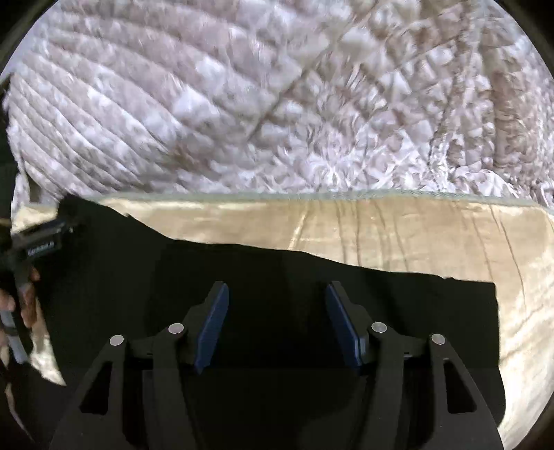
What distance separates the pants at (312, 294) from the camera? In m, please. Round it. 0.13 meters.
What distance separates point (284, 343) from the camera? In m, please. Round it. 0.11 meters.
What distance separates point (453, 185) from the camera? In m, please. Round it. 0.20 meters.
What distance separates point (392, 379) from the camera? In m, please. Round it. 0.05 meters.
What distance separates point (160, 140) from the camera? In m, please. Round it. 0.19 meters.
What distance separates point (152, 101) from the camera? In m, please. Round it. 0.16 meters.
